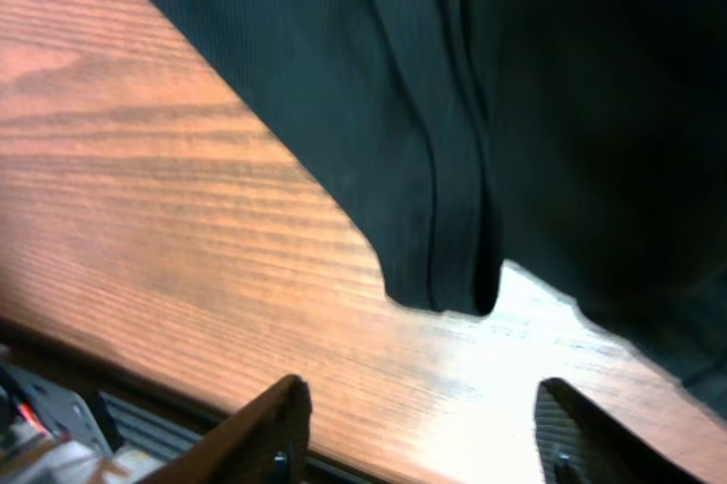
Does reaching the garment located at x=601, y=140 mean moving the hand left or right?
right
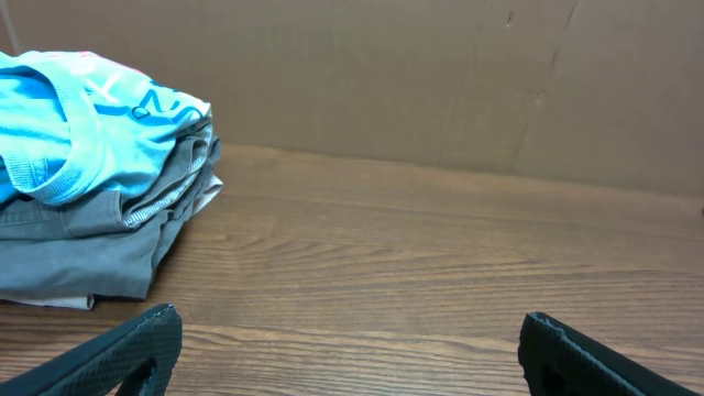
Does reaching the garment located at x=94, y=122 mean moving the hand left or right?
left
